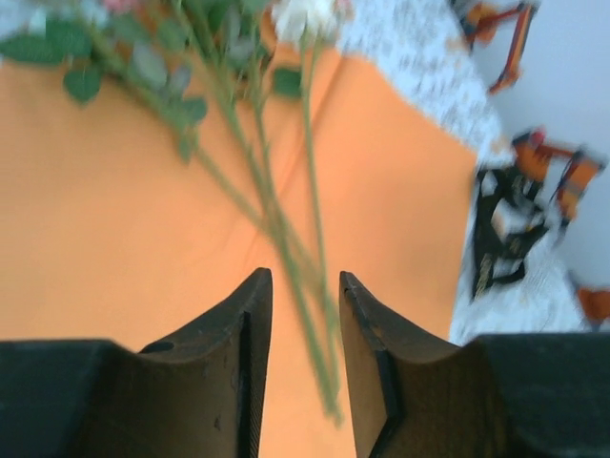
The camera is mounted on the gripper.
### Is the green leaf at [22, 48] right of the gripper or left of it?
Left

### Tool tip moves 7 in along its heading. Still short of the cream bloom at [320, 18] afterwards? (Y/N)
Y

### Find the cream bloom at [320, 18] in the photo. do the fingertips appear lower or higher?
Lower

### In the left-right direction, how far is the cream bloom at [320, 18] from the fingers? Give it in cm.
Right by 1.7 cm

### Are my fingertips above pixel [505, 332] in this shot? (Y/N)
Y

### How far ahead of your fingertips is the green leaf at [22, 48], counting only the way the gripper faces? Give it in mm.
About 235 mm

